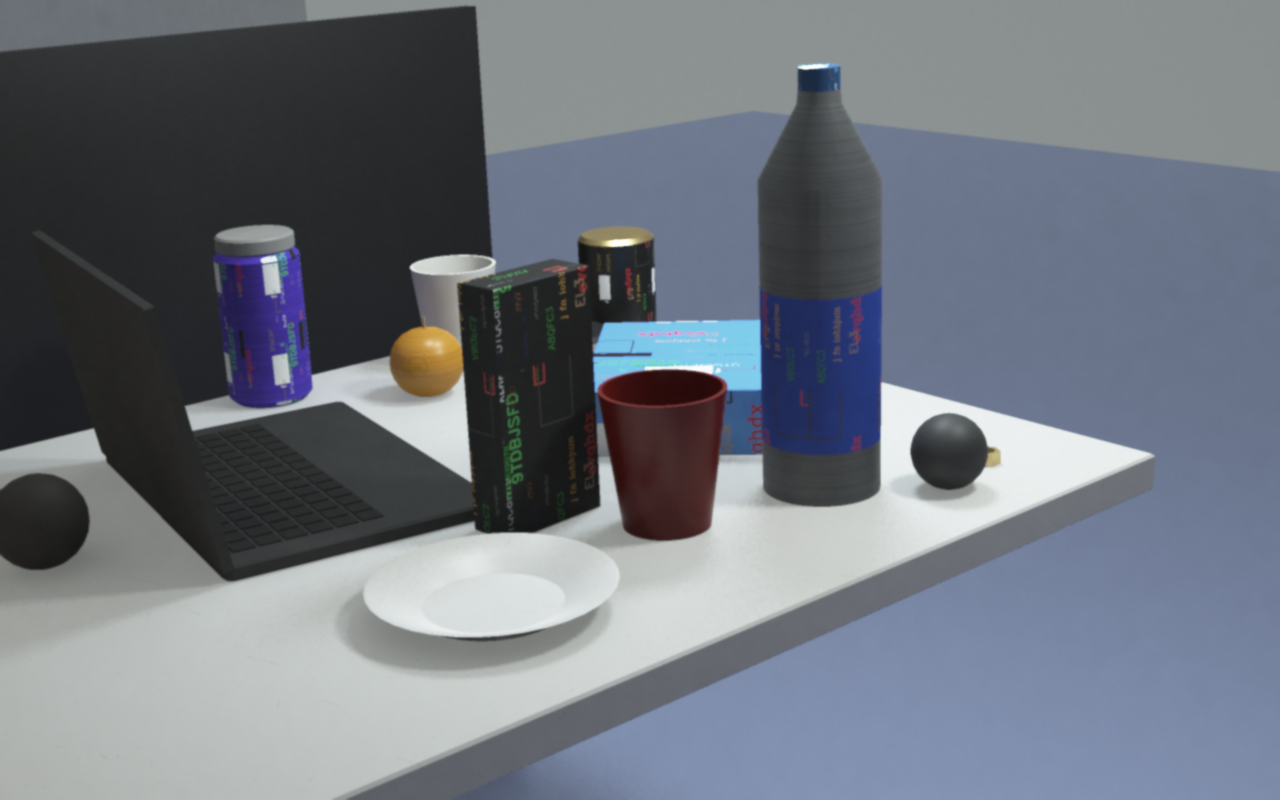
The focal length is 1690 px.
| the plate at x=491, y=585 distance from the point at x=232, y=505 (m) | 0.25 |
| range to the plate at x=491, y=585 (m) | 1.10 |
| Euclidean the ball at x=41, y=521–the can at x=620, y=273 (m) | 0.64 |
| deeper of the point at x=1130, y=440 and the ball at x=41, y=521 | point at x=1130, y=440 |
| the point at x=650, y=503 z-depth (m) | 1.16 |
